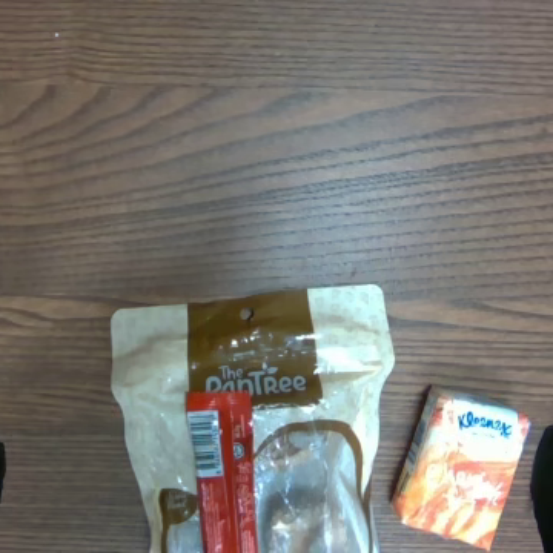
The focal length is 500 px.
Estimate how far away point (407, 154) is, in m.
0.289
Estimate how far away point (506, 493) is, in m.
0.264
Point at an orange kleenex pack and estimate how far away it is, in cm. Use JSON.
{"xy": [470, 432], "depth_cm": 26.4}
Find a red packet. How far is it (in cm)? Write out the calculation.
Position in the image: (218, 412)
Opposite edges: (197, 473), (252, 471)
Span in pixels = sqrt((252 - 197)^2 + (473 - 471)^2) = 55 px
Real span ≈ 2.8 cm
Depth = focal length * real span / span in pixels = 500 * 2.8 / 55 = 25.5 cm
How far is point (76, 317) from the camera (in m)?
0.285
